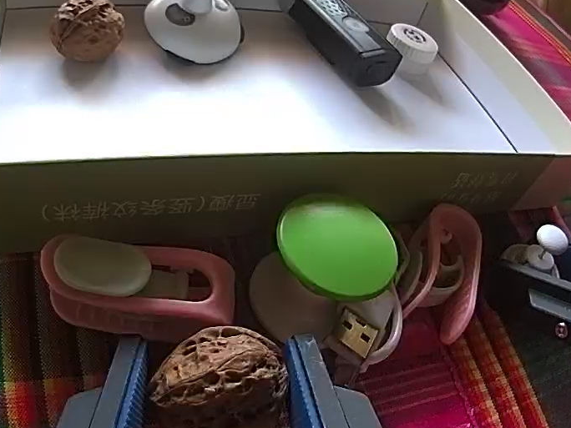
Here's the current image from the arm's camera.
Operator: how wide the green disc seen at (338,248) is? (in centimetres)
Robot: My estimate is 3.3 cm.
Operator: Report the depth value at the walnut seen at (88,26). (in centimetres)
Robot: It's roughly 18.4 cm from the lens.
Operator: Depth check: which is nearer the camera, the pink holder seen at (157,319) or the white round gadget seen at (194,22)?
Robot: The pink holder is in front.
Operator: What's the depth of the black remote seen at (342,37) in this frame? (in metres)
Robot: The camera is 0.214 m from the black remote seen at (342,37).
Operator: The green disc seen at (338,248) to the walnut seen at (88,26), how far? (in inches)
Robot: 5.0 in
